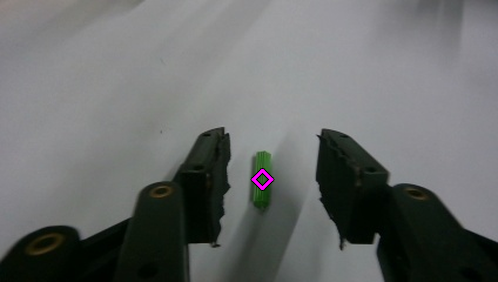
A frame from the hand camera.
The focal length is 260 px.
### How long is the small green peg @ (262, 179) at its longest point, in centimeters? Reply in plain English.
About 2.7 cm, I think.

